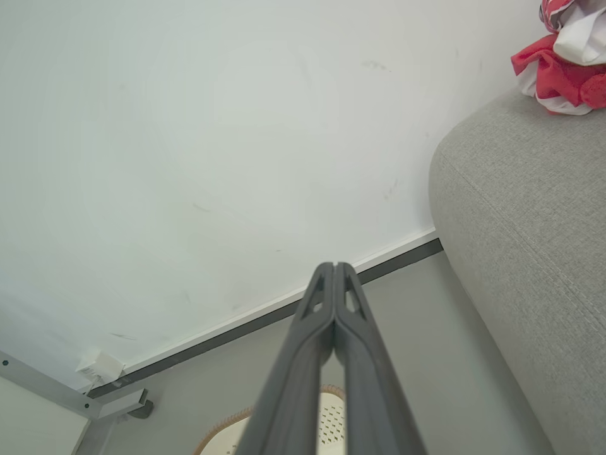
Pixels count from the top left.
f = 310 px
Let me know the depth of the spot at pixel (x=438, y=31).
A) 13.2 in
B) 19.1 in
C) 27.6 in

B

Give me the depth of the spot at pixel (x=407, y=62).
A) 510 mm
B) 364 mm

A

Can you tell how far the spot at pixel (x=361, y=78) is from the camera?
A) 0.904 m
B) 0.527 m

B

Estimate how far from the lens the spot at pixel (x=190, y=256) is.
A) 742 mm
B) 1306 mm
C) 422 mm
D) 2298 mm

A

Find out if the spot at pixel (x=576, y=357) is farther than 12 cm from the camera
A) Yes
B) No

A

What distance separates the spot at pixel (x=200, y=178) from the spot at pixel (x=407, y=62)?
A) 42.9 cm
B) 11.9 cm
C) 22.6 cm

A

